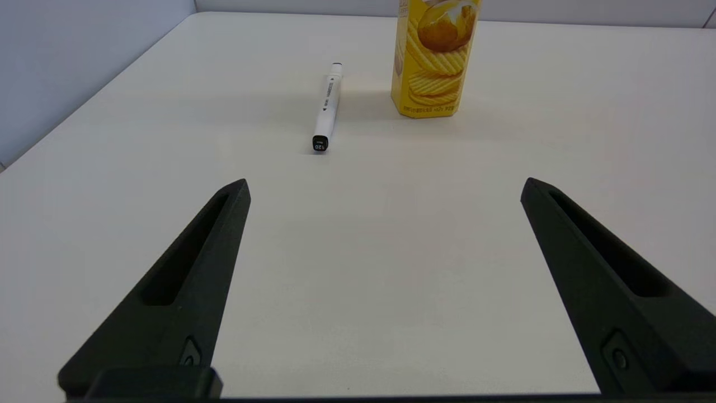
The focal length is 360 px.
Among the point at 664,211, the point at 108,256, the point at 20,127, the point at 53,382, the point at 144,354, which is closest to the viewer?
the point at 144,354

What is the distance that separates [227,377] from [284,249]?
0.080 m

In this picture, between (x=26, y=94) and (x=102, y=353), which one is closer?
(x=102, y=353)

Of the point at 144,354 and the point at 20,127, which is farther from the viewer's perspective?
the point at 20,127

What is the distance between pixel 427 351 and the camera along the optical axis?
0.590 ft

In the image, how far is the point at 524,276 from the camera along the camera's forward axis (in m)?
0.214

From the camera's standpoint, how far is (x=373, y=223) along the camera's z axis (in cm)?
24.6

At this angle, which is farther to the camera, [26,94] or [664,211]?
[26,94]

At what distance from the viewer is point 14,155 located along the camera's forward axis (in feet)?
0.978

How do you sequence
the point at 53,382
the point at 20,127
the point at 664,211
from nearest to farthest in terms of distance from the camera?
the point at 53,382
the point at 664,211
the point at 20,127

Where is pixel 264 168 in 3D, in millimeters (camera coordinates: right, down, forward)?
(-79, -30, 287)

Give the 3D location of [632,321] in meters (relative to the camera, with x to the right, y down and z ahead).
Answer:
(0.053, 0.023, 0.071)

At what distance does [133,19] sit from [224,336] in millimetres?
441

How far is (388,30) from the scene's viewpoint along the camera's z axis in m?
0.530

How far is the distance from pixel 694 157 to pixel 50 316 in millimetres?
482

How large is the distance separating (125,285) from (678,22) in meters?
0.800

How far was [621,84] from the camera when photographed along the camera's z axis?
0.417m

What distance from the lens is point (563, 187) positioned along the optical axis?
27.8 centimetres

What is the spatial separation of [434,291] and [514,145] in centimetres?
17.8

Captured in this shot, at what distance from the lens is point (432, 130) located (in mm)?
335

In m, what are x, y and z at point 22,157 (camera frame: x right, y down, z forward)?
(-0.278, -0.040, 0.292)

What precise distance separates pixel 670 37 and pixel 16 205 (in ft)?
2.611

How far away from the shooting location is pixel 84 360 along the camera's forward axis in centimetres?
6.0
